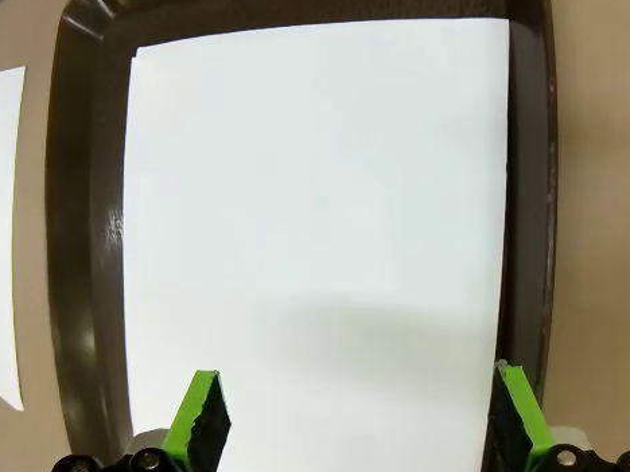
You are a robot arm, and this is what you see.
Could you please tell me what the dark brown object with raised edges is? It appears to be a tray.
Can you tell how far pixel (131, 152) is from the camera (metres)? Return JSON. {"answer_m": 0.269}
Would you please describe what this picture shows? A gripper with bright green and black fingers is held over white sheets, which look like paper, lying in a dark brown item with a raised rim on a tan surface.
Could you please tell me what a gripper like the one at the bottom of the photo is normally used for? It is normally used for grasping and moving objects.
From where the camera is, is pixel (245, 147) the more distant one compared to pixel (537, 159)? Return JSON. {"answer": true}
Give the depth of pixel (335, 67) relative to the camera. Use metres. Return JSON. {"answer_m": 0.213}
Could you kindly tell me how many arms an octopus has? An octopus has eight arms.
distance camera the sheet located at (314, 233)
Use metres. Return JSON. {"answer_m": 0.222}
